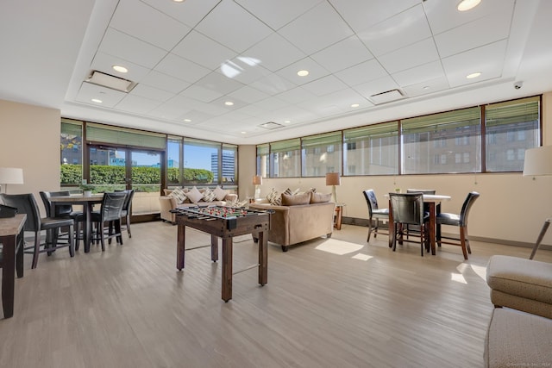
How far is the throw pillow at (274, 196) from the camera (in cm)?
482.0
